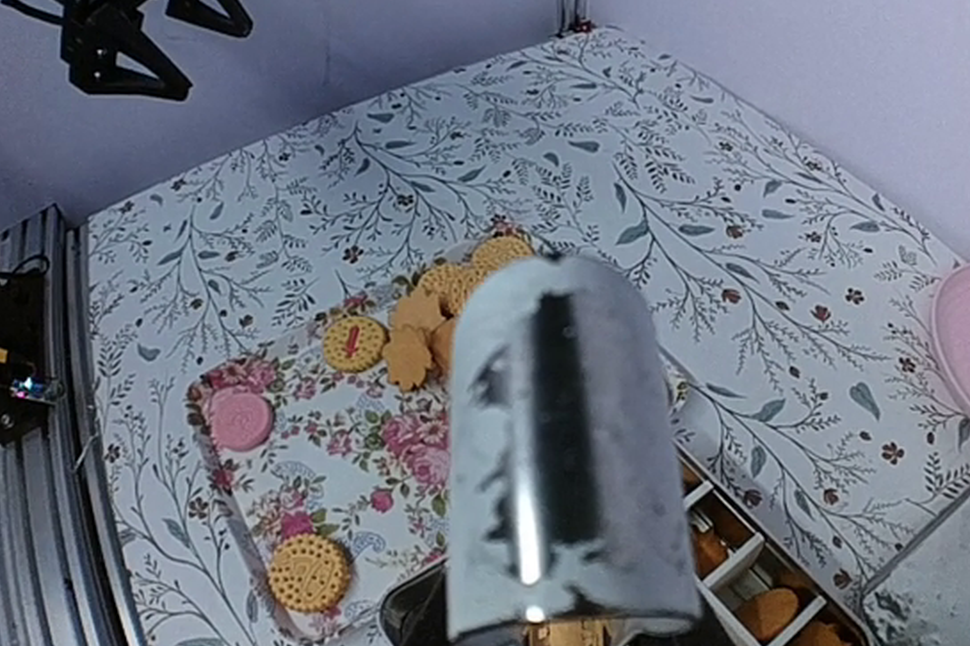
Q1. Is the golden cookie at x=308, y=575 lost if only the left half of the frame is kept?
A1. no

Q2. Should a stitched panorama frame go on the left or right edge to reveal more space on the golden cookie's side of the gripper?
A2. left

